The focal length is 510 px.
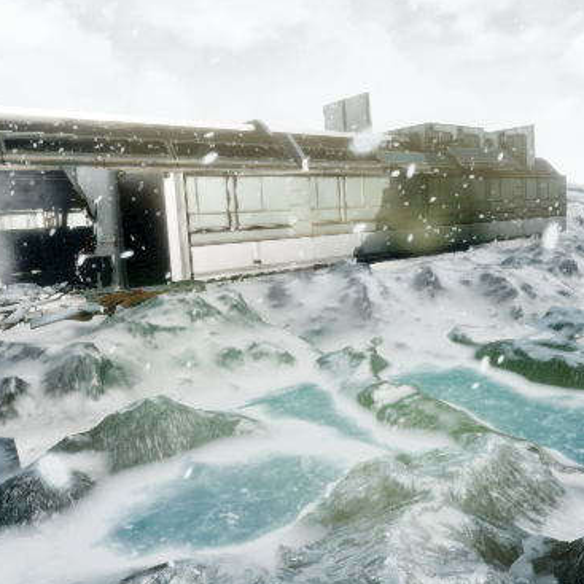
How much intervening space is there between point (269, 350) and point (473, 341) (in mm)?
3880

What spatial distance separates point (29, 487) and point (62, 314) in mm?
5263

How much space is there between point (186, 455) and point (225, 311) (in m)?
4.24

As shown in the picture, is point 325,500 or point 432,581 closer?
point 432,581

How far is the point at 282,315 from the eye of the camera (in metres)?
11.4

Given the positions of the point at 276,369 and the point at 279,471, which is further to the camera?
the point at 276,369

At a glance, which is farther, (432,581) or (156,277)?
(156,277)

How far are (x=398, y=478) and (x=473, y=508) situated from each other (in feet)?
2.21

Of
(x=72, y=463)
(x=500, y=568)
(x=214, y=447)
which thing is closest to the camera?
(x=500, y=568)

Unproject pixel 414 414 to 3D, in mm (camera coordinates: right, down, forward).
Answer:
(1573, 1534, 6361)

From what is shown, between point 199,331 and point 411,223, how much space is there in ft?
32.6

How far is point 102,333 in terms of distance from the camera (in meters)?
8.87

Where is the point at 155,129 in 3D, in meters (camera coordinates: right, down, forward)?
(-3.79, -4.68, 15.08)

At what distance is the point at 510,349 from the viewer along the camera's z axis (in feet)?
27.1

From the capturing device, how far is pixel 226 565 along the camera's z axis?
14.1ft

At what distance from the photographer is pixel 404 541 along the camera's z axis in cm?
361

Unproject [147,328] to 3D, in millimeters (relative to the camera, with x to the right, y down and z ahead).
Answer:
(-2305, 571, 8962)

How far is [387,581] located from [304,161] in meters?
13.1

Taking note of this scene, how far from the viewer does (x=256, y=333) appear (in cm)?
1004

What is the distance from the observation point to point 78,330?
10097 millimetres

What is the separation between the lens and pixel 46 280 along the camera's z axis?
1767cm

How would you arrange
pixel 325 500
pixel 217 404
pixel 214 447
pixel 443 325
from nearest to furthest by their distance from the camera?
pixel 325 500 → pixel 214 447 → pixel 217 404 → pixel 443 325

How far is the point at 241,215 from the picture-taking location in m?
13.8
